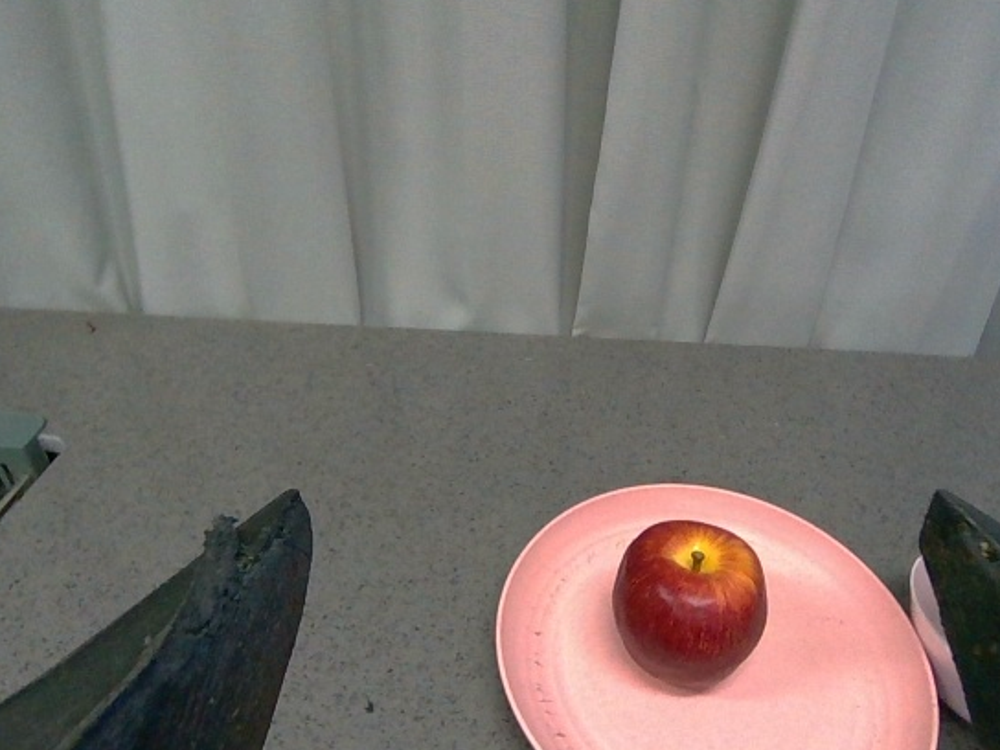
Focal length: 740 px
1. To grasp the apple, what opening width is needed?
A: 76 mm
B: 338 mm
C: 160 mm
A
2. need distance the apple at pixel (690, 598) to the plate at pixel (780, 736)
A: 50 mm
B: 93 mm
B
